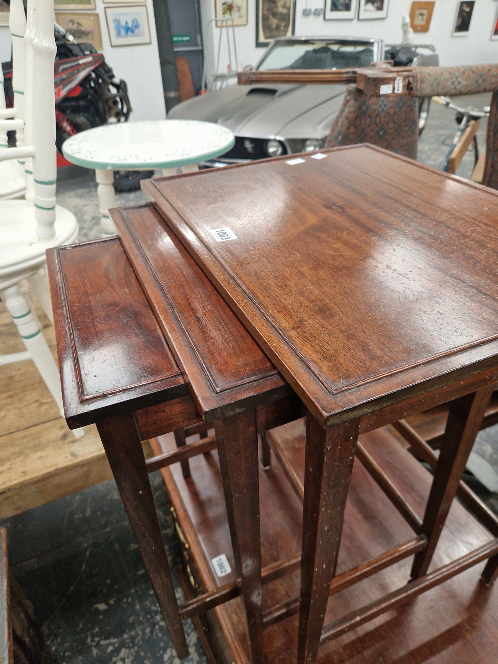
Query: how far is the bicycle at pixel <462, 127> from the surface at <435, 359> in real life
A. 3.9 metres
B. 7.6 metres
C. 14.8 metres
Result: A.
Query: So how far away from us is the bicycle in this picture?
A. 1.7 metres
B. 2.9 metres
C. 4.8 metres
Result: C.
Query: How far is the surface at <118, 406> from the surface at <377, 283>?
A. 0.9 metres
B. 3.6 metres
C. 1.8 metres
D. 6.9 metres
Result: A.
